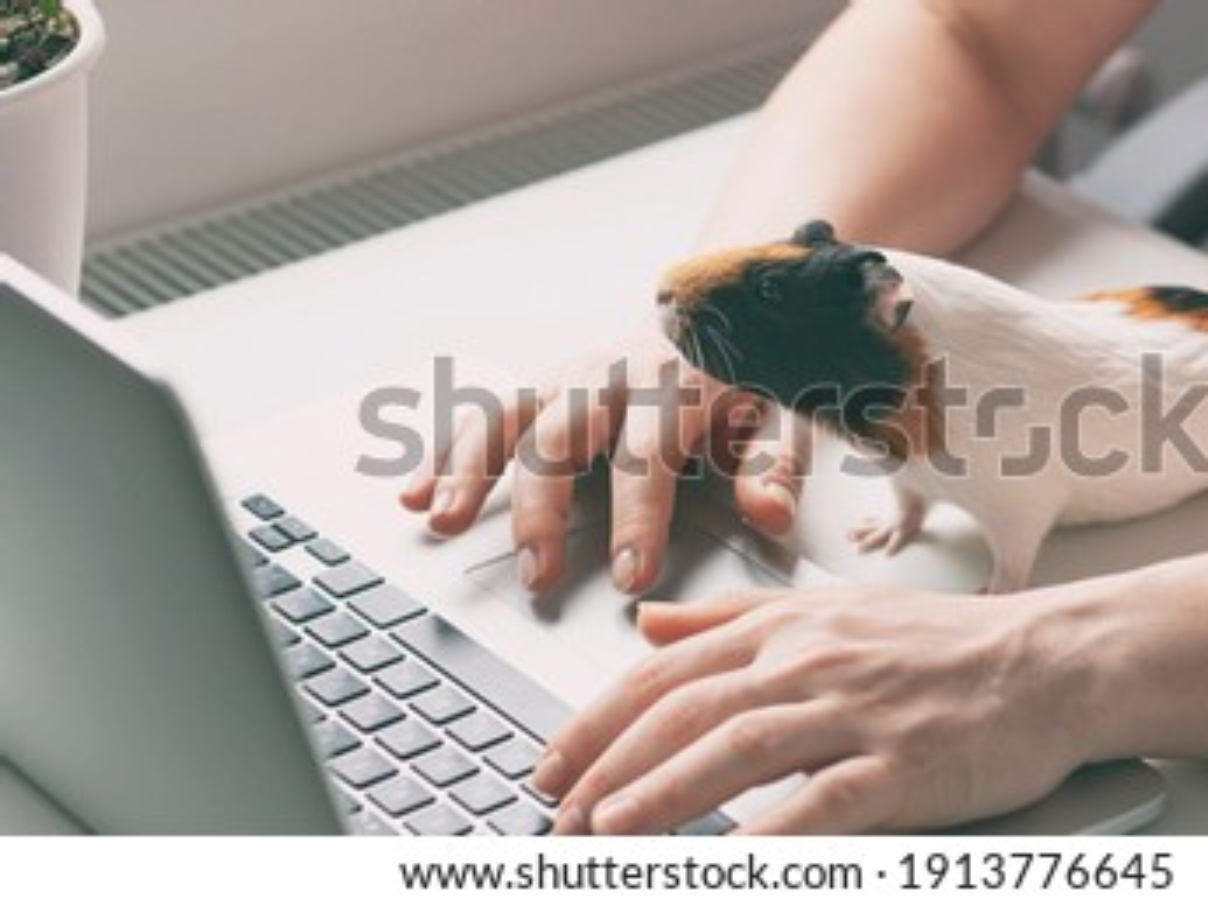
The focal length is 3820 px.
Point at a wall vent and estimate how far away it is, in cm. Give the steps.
Pixel: (418, 187)
Edges: (82, 292), (803, 47)
Size in the image = sqrt((803 - 82)**2 + (292 - 47)**2) = 761 px
Physical size ~ 31.3 cm
Depth = focal length * physical size / size in the image = 3820 * 31.3 / 761 = 157.1 cm
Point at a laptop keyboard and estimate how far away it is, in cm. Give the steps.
Pixel: (404, 694)
Edges: (243, 529), (726, 830)
Size in the image = sqrt((726 - 243)**2 + (830 - 529)**2) = 569 px
Physical size ~ 17.1 cm
Depth = focal length * physical size / size in the image = 3820 * 17.1 / 569 = 114.8 cm
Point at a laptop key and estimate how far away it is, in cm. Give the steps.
Pixel: (484, 673)
Edges: (404, 624), (561, 725)
Size in the image = sqrt((561 - 404)**2 + (725 - 624)**2) = 187 px
Physical size ~ 5.7 cm
Depth = focal length * physical size / size in the image = 3820 * 5.7 / 187 = 116.4 cm
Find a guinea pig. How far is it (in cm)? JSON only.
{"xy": [996, 383], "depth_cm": 117.0}
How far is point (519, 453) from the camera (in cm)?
125.1
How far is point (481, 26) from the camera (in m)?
1.594
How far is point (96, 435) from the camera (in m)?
0.966
